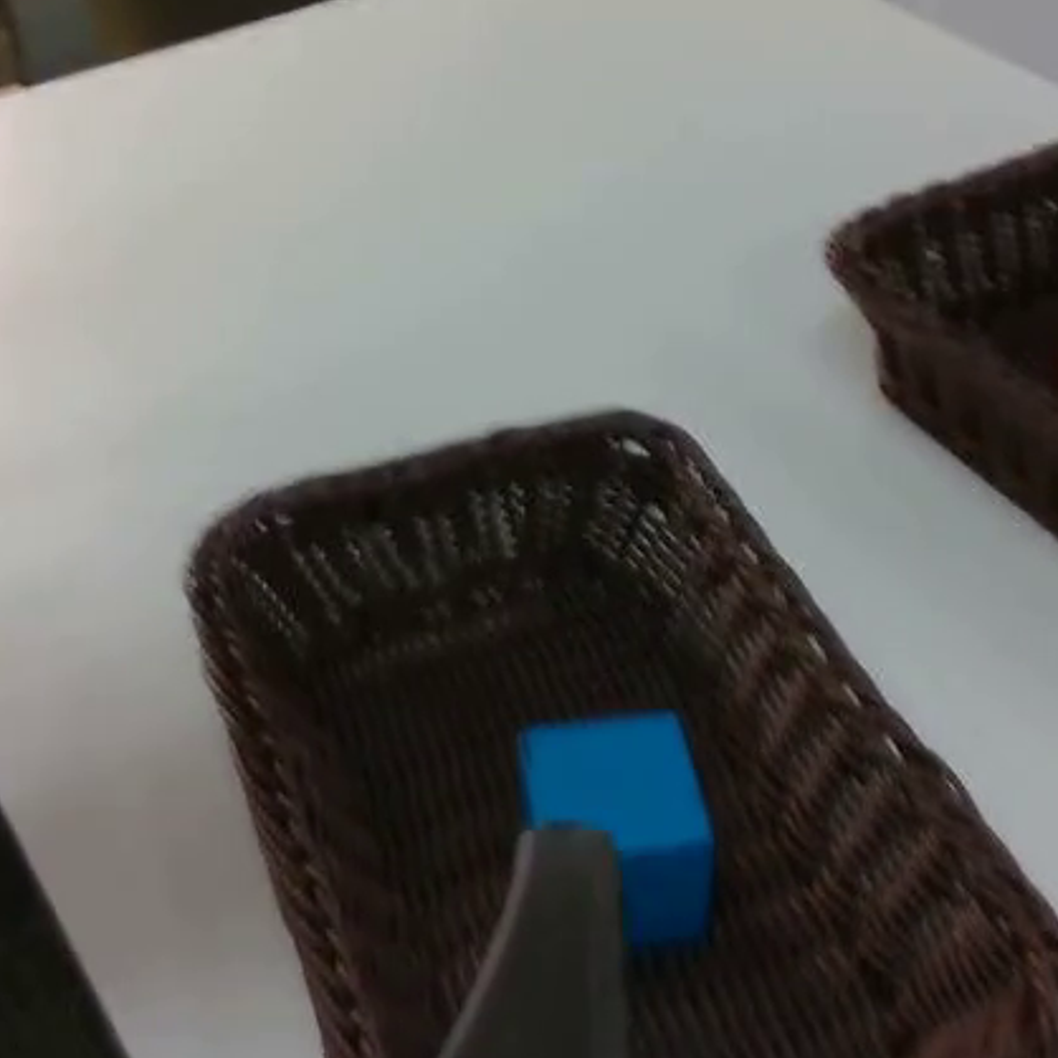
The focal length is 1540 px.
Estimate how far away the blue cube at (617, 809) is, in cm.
45.9
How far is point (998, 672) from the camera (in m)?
0.566
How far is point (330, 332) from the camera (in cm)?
73.8
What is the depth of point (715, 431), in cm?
67.5
